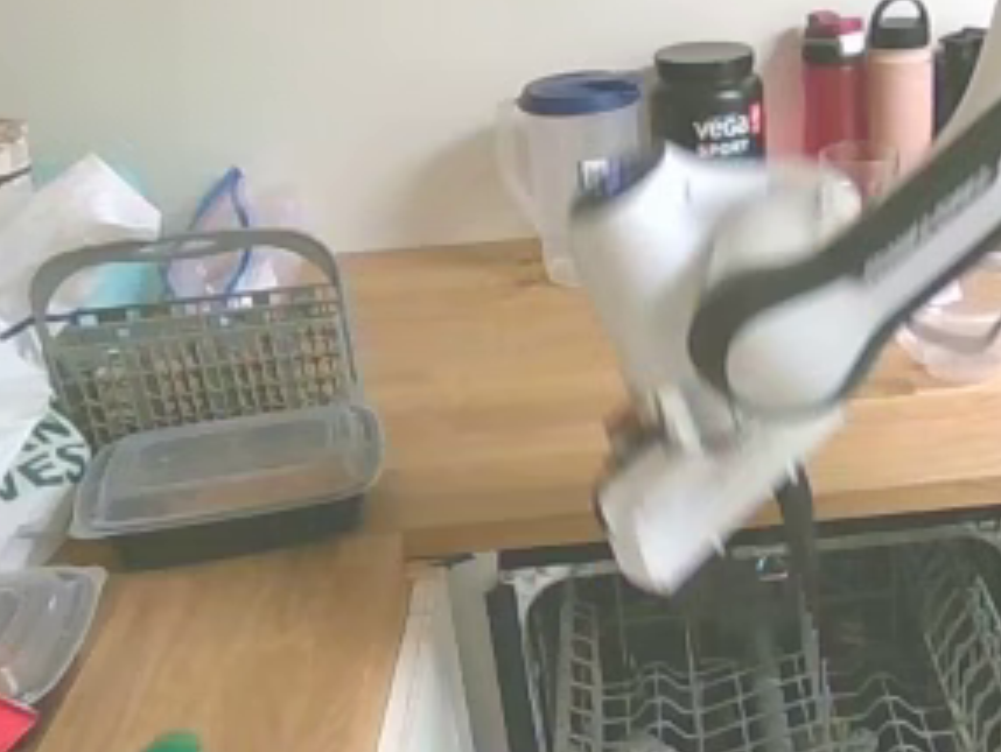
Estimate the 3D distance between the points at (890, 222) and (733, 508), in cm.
28.6
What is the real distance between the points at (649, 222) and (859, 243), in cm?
14.5
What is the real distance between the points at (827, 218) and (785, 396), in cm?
11.4
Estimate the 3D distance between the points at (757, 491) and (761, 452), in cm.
2.7
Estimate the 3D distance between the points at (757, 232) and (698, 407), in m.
0.14
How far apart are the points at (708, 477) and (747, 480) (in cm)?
3.4
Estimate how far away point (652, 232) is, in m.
0.81
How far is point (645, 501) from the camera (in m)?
0.87
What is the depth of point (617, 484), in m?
0.87
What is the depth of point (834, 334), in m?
0.73
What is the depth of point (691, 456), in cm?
89.0
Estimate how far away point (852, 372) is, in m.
0.75
